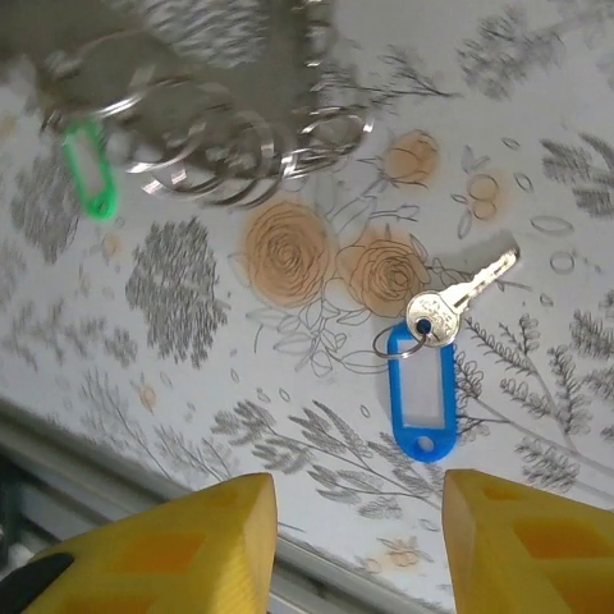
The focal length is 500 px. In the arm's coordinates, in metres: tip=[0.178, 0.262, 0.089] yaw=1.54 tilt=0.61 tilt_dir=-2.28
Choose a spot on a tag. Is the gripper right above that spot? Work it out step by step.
Tag: pixel (422, 377)
Spot straight below the gripper: (471, 401)
Offset right in the image ≈ -0.016 m
Offset up in the image ≈ 0.007 m
Image right, in the arm's axes = (cos(yaw), sin(yaw)) = (cos(1.54), sin(1.54)) = (0.031, 1.000)
Image up, in the arm's axes = (-sin(yaw), cos(yaw)) = (-1.000, 0.031)
Move = offset right × image right + offset up × image up = -0.016 × (0.031, 1.000) + 0.007 × (-1.000, 0.031) = (-0.007, -0.016) m
Goal = tip + move = (0.178, 0.262) + (-0.007, -0.016) = (0.171, 0.246) m
Distance to move = √((-0.007)² + (-0.016)²) = 0.017 m
Lined up (within 0.02 m)? 0.017 < 0.02, so yes
